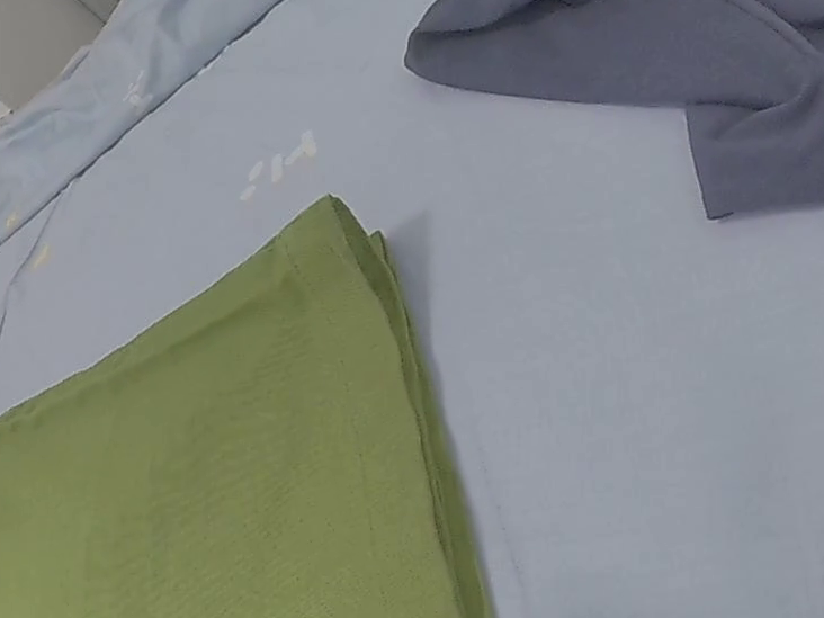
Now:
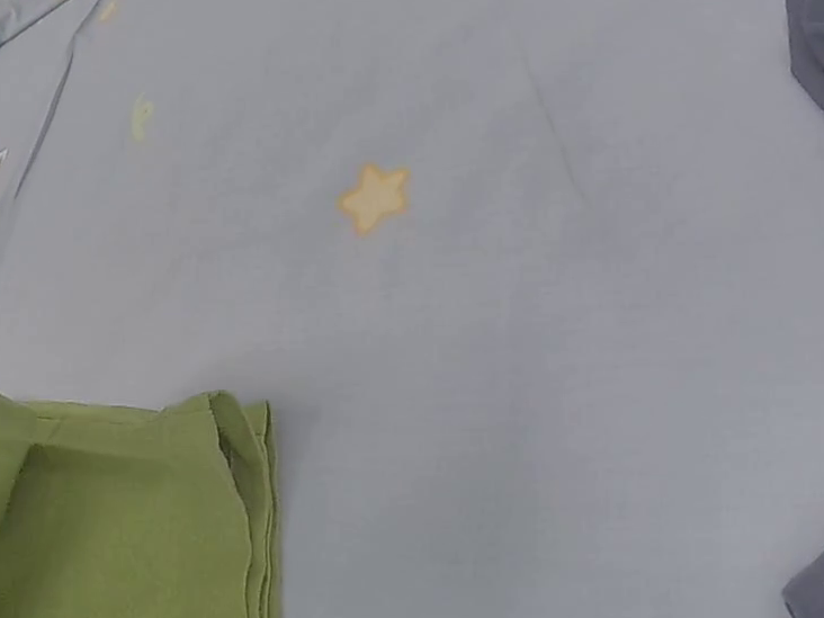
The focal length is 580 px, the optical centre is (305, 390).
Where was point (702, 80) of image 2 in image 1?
[757, 489]
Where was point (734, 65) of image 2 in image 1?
[812, 450]
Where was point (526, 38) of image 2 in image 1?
[468, 388]
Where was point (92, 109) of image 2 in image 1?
[11, 398]
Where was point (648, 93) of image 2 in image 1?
[664, 522]
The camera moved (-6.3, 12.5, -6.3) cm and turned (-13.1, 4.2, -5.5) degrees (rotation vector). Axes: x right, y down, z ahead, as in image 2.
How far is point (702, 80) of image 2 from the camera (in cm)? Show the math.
Same point in image 1: (757, 489)
Lens distortion: too large to triangulate
Depth ≈ 18.2 cm
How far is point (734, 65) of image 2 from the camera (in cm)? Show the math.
Same point in image 1: (812, 450)
Lens distortion: too large to triangulate
Depth ≈ 17.6 cm
